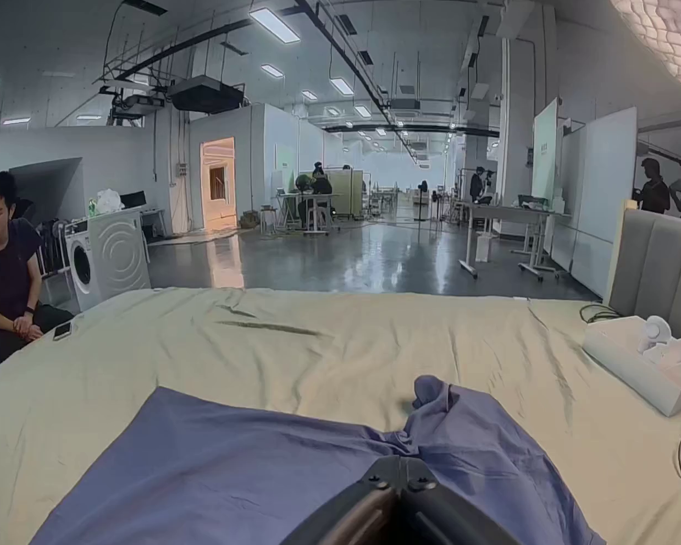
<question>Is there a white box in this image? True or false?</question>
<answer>True.</answer>
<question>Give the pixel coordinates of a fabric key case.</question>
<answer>Can't see any fabric key case.</answer>
